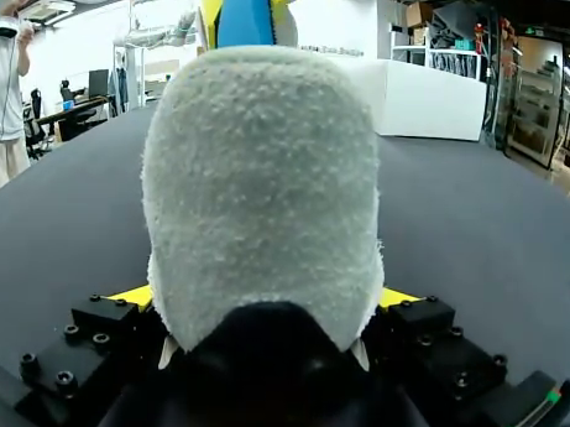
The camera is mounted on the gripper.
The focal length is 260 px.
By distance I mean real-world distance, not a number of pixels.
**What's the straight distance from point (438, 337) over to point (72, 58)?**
roughly 587.8 cm

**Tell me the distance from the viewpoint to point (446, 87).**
roughly 40.0 cm

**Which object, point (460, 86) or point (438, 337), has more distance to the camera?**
point (460, 86)

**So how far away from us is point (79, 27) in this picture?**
roughly 280.8 cm

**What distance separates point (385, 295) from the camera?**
roughly 9.3 cm

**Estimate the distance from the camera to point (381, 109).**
roughly 42.5 cm

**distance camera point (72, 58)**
roughly 304.6 cm

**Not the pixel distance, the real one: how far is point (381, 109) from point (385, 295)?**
roughly 42.1 cm

